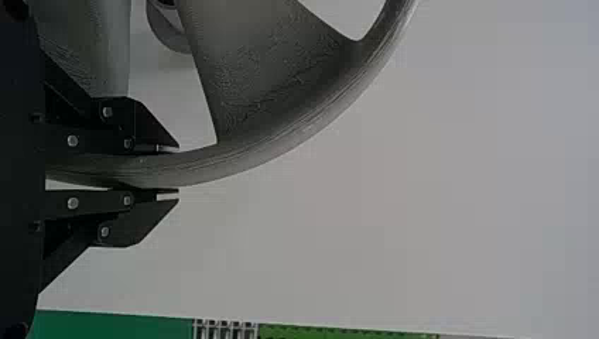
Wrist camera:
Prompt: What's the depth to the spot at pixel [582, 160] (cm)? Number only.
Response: 34.2

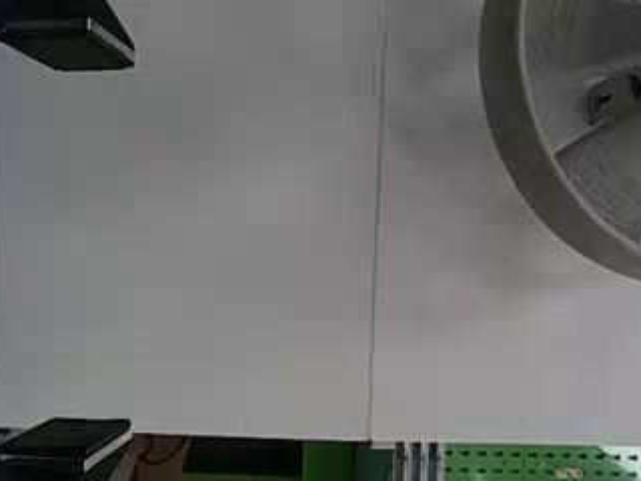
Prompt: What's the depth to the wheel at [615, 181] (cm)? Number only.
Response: 26.0

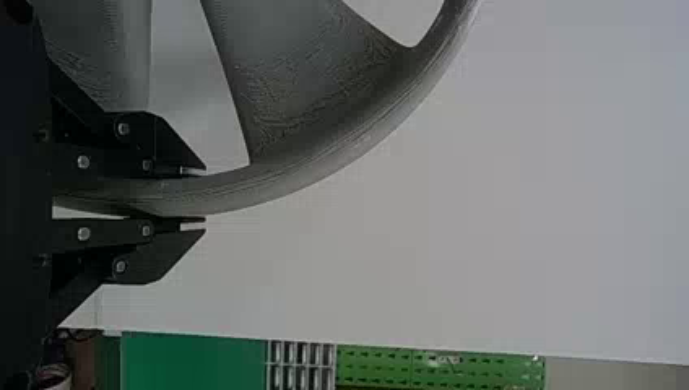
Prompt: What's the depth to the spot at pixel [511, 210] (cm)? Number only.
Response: 36.0

